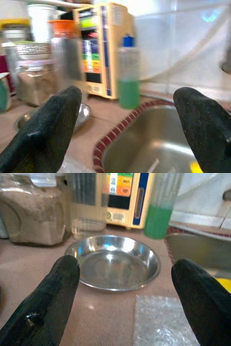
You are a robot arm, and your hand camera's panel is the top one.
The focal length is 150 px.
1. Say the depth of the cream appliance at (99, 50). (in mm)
423 mm
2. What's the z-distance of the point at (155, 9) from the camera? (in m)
0.488 m
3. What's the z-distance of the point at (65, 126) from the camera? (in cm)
7.3 cm
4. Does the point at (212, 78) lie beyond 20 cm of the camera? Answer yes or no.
yes
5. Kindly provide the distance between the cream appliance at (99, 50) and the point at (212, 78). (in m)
0.358 m
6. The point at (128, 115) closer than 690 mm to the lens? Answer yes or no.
yes
